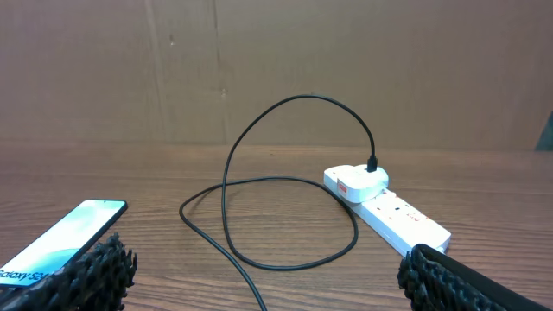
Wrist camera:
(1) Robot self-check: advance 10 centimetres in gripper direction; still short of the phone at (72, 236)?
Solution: yes
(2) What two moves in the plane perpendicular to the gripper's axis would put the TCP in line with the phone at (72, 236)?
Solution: Go 0.269 metres to the left and 0.181 metres down.
